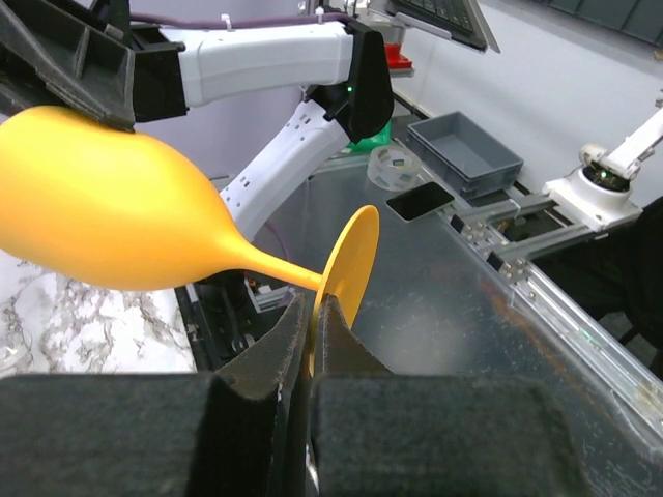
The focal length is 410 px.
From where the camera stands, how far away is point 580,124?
2084 millimetres

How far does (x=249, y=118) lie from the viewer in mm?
760

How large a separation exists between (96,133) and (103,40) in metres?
0.081

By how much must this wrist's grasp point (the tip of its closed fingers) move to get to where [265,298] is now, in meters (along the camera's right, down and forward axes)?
(-0.099, 0.050, 0.469)

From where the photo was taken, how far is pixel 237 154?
2.639ft

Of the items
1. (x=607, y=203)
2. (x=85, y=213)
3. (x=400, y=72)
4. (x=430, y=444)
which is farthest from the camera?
(x=400, y=72)

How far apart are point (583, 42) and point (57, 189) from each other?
244.9cm

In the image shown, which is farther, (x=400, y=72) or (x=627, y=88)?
(x=627, y=88)

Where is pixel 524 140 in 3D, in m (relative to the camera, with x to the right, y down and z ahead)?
(1.135, -0.678, 2.412)

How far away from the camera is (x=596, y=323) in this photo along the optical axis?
26.34 inches

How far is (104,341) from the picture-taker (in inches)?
20.89

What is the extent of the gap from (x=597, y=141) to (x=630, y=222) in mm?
1457

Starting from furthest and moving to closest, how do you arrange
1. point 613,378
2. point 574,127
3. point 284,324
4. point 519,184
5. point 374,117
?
1. point 519,184
2. point 574,127
3. point 613,378
4. point 374,117
5. point 284,324

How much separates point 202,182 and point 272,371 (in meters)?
0.131

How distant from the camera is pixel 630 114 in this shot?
1866 millimetres

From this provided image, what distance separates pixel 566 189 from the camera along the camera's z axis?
2.857 feet

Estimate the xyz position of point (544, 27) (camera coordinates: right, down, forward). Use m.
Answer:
(1.100, -1.188, 2.108)

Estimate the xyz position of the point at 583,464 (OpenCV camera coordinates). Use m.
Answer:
(0.310, 0.263, 0.500)

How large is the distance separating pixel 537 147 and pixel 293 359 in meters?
2.632

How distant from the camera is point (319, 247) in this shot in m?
0.712

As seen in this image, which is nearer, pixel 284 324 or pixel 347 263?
pixel 284 324

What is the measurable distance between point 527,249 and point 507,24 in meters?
2.116

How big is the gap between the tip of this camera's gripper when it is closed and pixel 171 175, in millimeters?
87

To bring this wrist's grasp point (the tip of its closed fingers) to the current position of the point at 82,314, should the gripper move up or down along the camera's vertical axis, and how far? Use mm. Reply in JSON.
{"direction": "down", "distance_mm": 65}

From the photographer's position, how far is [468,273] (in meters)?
0.719

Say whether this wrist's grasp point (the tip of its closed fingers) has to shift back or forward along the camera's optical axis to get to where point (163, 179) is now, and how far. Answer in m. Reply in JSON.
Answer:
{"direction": "forward", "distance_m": 0.024}

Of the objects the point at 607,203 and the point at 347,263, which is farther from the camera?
the point at 607,203
